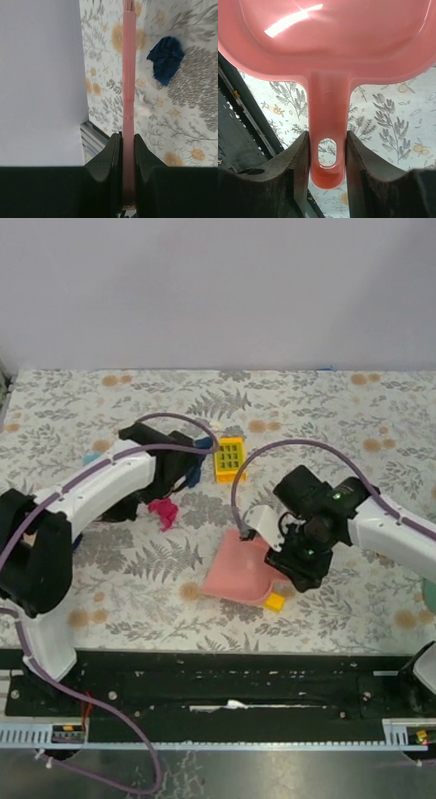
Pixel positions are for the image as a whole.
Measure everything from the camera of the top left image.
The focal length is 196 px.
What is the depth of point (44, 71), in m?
0.42
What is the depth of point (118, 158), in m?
0.10
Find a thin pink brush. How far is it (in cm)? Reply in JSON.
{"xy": [129, 68], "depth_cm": 14.6}
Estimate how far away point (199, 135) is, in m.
0.26
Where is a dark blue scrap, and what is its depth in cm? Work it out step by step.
Location: (166, 58)
Edge pixels: (153, 76), (177, 39)
Apparent size = sqrt((177 - 153)^2 + (76 - 39)^2) = 44 px
Actual size ≈ 5.7 cm
Depth = focal length * actual size / apparent size = 196 * 5.7 / 44 = 25.4 cm
